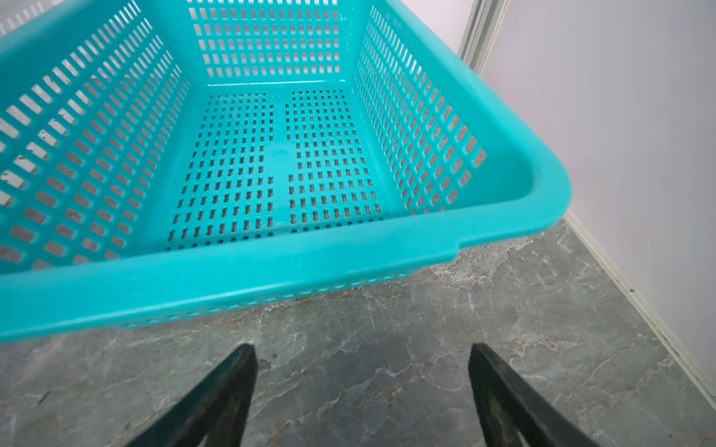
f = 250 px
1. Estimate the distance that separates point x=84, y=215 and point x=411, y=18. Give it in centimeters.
26.7 cm
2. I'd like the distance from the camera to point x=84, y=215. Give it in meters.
0.149 m
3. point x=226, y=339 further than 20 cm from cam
no
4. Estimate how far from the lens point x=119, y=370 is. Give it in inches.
5.6 in
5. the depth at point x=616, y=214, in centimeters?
23.7 cm
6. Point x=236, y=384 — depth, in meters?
0.082 m
